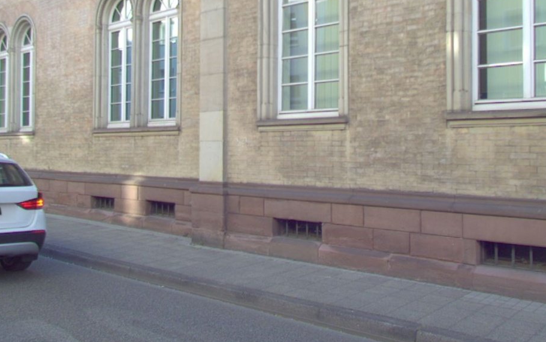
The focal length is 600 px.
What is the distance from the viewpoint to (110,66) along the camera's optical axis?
39.1ft

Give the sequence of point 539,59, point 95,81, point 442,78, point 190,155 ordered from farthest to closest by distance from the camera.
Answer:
point 95,81 > point 190,155 > point 442,78 > point 539,59

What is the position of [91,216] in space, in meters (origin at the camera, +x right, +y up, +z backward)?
(-3.54, -0.87, -11.68)

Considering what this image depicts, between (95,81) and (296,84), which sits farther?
(95,81)

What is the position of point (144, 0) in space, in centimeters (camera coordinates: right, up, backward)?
(-240, 308, -1087)

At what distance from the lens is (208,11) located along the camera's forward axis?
890cm

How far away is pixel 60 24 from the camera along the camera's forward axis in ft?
41.9

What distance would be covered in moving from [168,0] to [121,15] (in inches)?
67.0

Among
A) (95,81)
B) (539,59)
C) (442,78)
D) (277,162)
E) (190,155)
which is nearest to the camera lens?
(539,59)

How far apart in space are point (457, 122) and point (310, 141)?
1.99m

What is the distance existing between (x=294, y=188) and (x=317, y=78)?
149 cm

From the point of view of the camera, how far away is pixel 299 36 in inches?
345

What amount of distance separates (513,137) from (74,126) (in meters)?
9.16

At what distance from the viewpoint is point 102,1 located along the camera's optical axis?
11652mm

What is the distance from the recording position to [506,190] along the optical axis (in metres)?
6.11

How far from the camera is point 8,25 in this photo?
14.5 metres

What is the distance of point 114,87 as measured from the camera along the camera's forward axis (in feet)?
38.8

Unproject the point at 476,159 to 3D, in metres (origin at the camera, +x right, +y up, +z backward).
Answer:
(2.12, 0.12, -6.30)

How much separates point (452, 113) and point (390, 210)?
1.30m

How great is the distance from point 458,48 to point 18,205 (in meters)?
5.01

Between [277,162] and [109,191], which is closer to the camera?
[277,162]

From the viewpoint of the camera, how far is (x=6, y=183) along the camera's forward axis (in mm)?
7003
